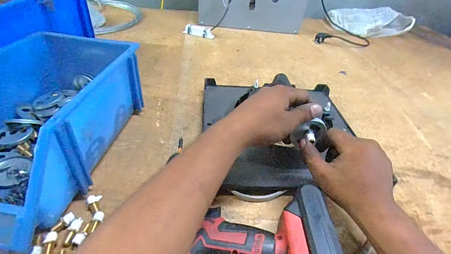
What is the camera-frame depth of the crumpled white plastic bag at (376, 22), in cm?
114.4
